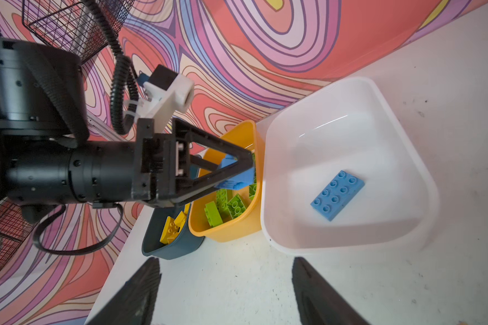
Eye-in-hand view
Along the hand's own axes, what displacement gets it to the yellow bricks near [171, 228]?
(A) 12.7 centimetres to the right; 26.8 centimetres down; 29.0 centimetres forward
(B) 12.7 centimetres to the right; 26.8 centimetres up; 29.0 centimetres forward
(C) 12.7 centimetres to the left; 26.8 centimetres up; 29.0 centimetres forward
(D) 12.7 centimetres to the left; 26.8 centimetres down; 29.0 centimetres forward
(D) 12.7 centimetres to the left; 26.8 centimetres down; 29.0 centimetres forward

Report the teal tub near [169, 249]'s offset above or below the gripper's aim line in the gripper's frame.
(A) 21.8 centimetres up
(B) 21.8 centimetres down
(B) 21.8 centimetres down

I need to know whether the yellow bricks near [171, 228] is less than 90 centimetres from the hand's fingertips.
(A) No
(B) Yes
(B) Yes

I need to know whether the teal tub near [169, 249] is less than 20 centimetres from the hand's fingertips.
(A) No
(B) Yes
(A) No

